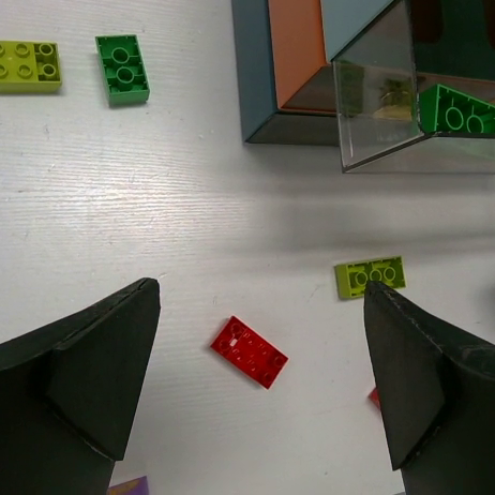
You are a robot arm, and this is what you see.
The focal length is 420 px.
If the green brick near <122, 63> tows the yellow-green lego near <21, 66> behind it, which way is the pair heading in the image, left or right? right
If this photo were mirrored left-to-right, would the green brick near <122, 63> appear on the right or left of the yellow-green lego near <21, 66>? left
